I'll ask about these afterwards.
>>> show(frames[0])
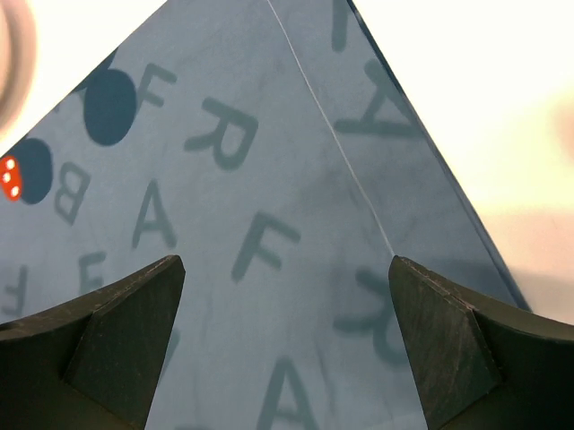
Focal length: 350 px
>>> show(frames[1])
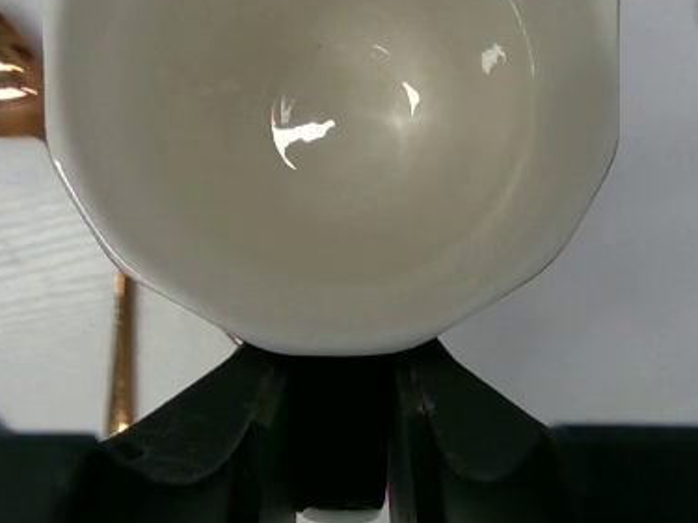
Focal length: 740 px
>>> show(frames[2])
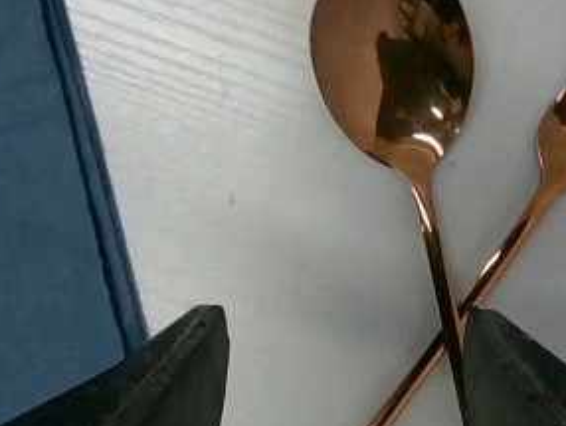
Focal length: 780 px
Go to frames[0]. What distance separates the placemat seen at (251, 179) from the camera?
approx. 10.2 inches
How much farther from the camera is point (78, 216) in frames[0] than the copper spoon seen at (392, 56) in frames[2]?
6.1 inches
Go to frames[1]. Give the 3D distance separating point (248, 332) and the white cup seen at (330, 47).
approx. 2.0 inches
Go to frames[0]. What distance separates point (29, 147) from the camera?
approx. 14.9 inches
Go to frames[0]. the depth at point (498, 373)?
approx. 2.8 inches
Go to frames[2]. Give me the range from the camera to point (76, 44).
approx. 8.0 inches
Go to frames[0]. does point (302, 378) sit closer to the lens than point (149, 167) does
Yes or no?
yes
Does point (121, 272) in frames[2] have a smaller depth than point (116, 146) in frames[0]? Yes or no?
yes
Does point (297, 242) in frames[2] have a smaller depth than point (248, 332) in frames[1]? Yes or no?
no
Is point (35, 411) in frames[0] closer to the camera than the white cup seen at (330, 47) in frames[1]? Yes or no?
yes
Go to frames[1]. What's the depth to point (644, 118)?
approx. 10.5 inches
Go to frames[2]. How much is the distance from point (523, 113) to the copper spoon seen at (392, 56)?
approx. 1.7 inches
